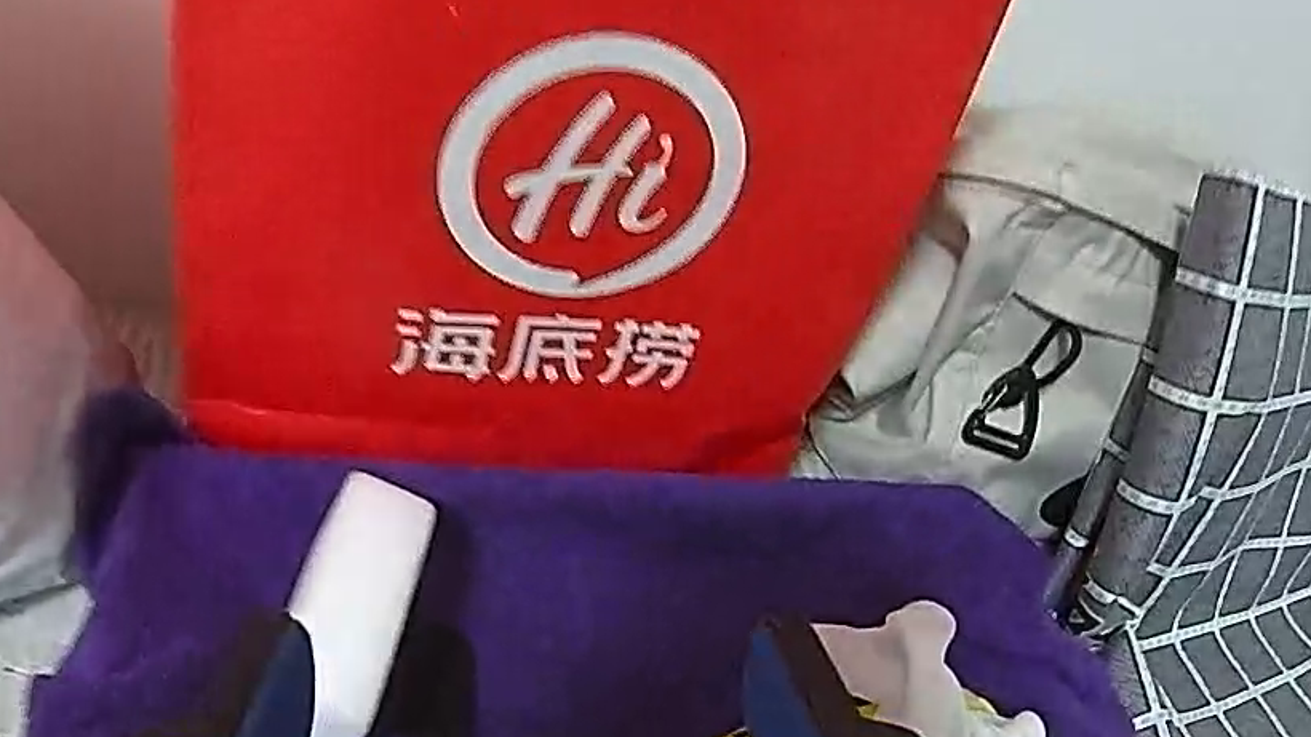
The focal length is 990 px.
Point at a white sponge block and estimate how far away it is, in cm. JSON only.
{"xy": [362, 617], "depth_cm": 26.4}
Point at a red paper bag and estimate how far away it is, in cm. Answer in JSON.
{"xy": [577, 74], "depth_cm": 24.0}
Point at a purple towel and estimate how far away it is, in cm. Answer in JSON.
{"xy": [641, 585], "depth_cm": 35.1}
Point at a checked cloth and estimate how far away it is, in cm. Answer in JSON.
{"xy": [1281, 490], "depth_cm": 37.3}
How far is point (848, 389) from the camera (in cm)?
37.9
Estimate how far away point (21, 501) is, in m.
0.272
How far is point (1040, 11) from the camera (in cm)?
38.5
